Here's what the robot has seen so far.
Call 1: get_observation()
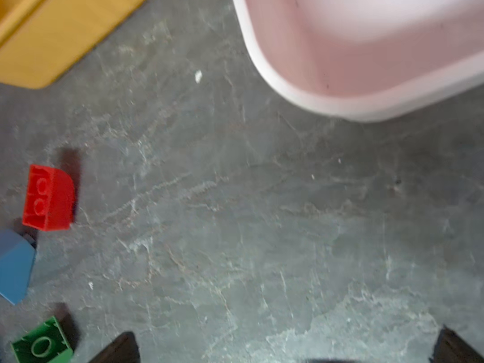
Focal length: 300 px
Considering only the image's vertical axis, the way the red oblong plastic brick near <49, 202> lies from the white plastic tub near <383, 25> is down.
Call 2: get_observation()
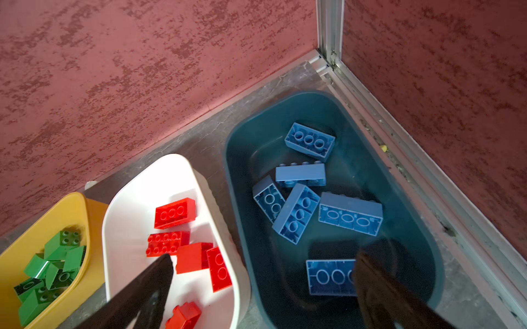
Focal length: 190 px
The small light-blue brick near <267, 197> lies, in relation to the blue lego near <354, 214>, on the left side of it in the image.
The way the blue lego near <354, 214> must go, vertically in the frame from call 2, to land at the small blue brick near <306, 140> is up.
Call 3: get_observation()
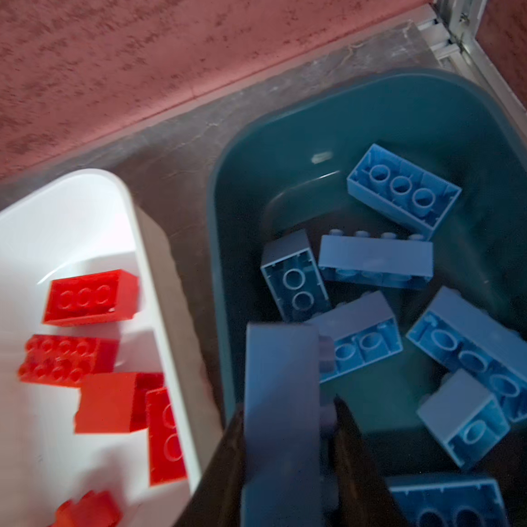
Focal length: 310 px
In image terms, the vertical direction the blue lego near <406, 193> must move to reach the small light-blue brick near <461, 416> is down.
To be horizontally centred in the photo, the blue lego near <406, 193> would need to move left.
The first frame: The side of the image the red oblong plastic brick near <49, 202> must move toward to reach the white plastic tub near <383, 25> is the right.
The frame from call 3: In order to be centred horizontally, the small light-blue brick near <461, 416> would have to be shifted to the left.
